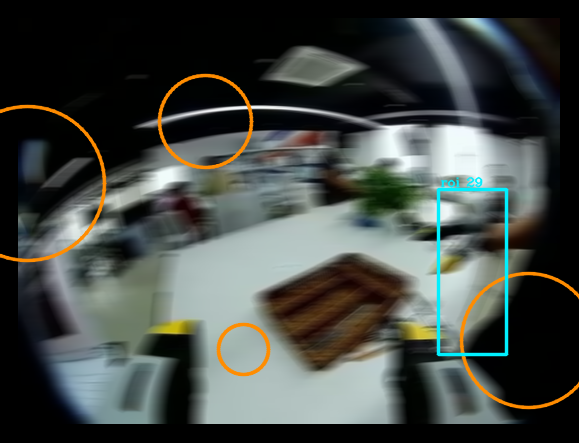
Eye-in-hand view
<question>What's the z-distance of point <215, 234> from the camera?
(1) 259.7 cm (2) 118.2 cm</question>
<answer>2</answer>
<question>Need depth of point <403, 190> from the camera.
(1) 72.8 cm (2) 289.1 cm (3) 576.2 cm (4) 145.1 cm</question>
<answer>1</answer>
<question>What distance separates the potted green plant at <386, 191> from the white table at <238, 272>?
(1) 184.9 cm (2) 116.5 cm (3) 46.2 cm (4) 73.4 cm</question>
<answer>4</answer>
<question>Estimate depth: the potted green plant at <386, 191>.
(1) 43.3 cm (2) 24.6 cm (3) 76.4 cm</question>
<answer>3</answer>
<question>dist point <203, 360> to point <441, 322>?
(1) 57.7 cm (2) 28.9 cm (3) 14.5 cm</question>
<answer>1</answer>
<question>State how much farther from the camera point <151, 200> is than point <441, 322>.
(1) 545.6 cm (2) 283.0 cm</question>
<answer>2</answer>
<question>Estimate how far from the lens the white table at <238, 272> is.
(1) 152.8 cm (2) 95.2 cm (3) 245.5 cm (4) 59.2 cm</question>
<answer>4</answer>
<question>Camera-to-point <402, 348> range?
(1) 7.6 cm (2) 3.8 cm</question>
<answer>1</answer>
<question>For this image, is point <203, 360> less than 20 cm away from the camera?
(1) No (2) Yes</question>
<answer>1</answer>
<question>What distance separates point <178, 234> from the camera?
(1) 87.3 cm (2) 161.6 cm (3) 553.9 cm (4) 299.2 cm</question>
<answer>2</answer>
